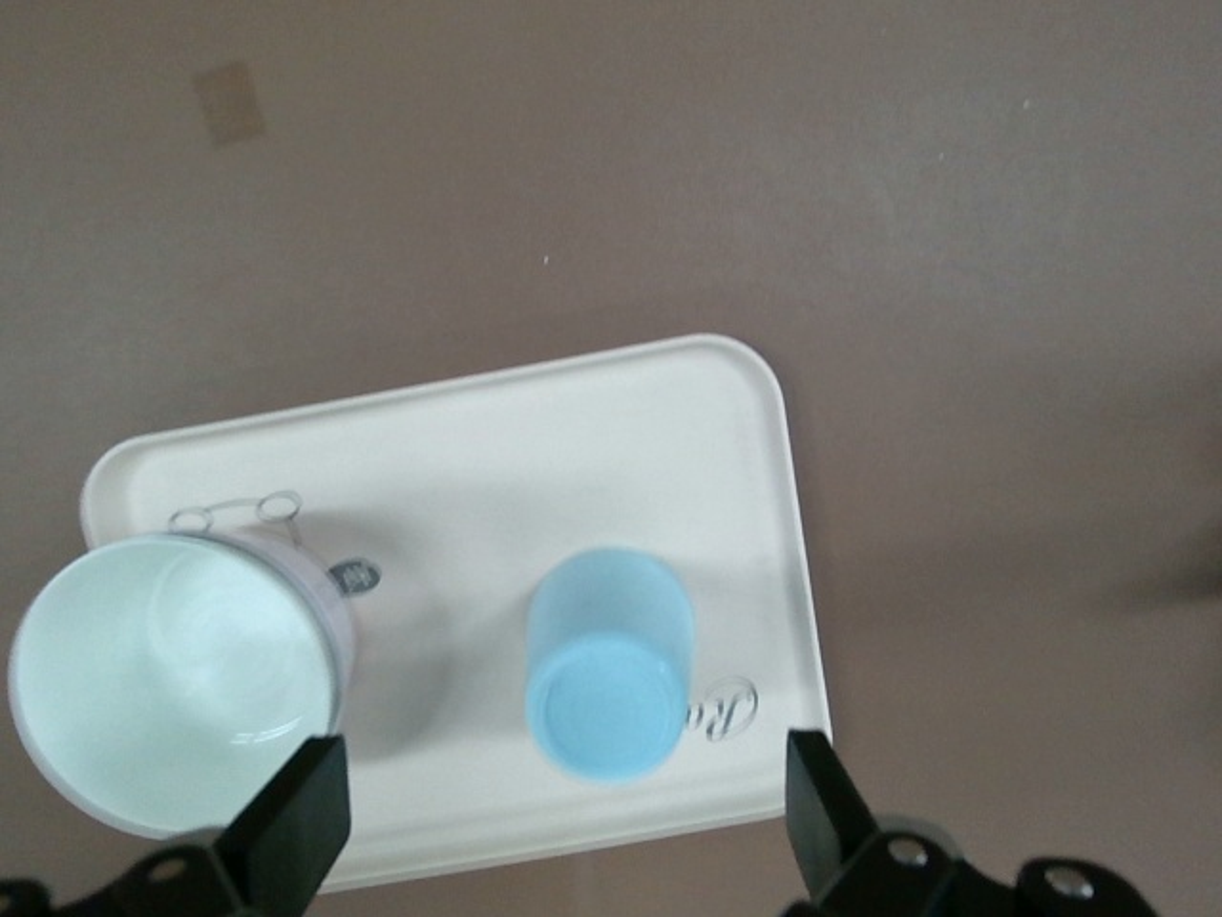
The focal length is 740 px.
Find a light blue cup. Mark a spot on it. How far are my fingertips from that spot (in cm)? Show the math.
Where the fingertips would meet: pixel (570, 746), depth ≈ 16.4 cm
Light blue cup: pixel (613, 621), depth ≈ 26.5 cm
Ahead = object depth − fingertip depth = 26.5 − 16.4 = 10.1 cm
Right of the fingertips ≈ 0.9 cm
Down from the fingertips ≈ -0.7 cm
Total distance = √(ahead² + right² + down²) = √(10.1² + 0.9² + (-0.7)²) = 10.2 cm
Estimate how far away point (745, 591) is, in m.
0.333
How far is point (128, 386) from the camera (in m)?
0.320
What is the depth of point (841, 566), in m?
0.334
